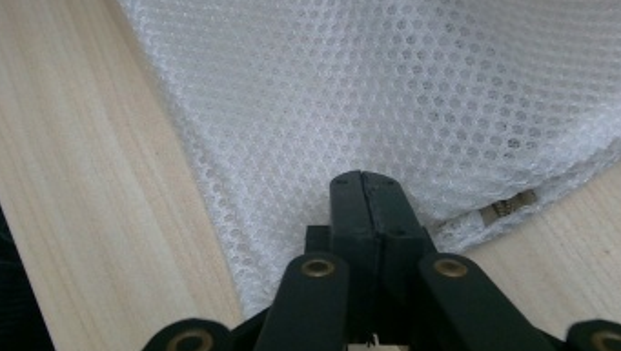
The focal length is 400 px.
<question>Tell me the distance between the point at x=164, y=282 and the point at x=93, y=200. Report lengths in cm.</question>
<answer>3.7</answer>
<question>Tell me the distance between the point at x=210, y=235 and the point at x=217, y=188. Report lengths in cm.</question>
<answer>1.5</answer>
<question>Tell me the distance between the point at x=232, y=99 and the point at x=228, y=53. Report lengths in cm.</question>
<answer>1.7</answer>
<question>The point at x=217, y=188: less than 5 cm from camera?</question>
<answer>no</answer>
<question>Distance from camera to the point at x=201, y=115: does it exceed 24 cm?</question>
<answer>no</answer>
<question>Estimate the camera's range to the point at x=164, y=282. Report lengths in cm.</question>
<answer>12.1</answer>
